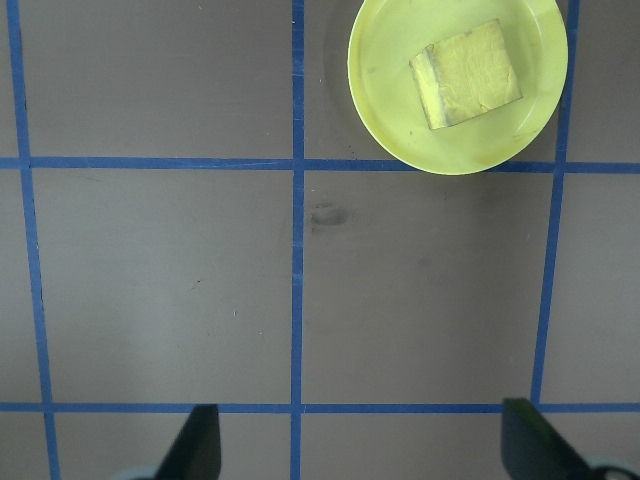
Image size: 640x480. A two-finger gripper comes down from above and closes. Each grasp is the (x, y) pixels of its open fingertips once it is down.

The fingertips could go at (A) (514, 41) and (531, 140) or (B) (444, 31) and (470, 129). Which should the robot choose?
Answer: B

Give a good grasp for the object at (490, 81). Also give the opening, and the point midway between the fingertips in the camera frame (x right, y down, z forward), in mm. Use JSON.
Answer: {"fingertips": [[439, 32], [478, 126]], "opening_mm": 81, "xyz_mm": [109, -127, 370]}

